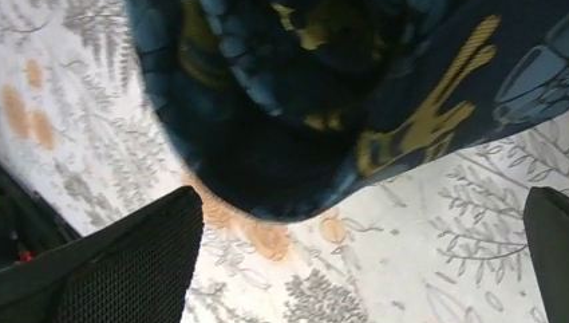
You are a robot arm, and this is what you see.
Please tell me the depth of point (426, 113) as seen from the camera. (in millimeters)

Roughly 106 mm.

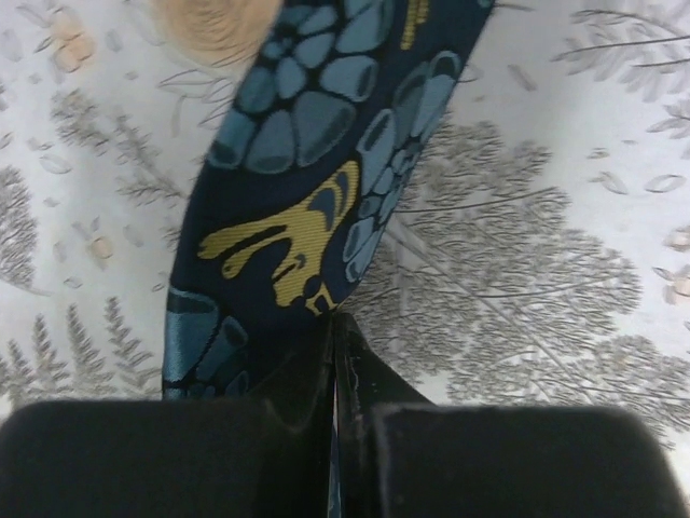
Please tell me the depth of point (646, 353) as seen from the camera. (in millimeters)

Roughly 133 mm.

